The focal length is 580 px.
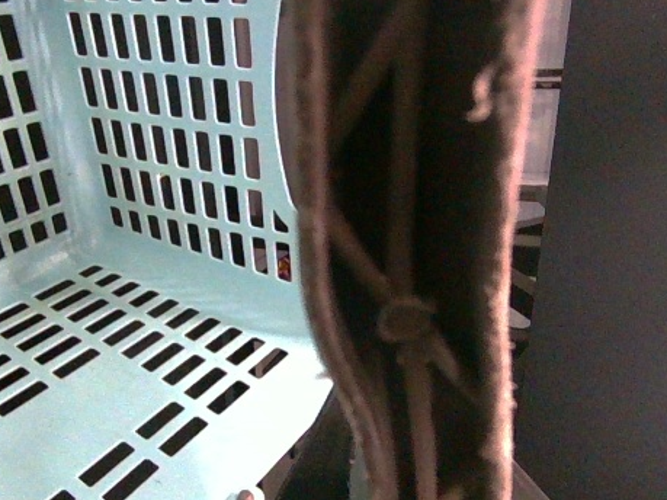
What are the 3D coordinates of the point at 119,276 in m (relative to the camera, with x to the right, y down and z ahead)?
(-0.127, 0.016, 0.342)

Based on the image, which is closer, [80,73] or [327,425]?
[327,425]

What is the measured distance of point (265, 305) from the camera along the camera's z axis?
1.016 ft

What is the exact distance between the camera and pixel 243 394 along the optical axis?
10.31 inches

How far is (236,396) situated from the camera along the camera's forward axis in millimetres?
271

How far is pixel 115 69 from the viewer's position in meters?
0.306

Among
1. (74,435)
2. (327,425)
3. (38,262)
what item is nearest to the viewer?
(327,425)

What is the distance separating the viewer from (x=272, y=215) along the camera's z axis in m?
0.295

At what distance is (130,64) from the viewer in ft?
0.989

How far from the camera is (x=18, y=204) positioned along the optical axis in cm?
32.3

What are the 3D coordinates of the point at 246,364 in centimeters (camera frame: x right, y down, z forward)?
(-4.2, 5.6, 28.0)

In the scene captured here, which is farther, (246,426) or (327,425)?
(246,426)

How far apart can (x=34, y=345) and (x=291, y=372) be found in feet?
0.453

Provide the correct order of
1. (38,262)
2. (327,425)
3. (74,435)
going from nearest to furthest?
1. (327,425)
2. (74,435)
3. (38,262)

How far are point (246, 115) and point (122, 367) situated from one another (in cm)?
13.7

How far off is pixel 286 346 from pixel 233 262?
0.197 ft

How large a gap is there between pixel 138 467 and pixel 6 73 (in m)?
0.215

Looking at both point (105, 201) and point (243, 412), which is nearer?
point (243, 412)

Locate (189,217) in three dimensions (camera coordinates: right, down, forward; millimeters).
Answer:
(-79, -18, 319)

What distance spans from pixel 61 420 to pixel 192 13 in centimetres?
19.4

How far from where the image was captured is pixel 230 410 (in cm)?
25.4

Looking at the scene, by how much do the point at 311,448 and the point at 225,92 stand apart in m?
0.238

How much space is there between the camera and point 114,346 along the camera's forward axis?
0.958 ft
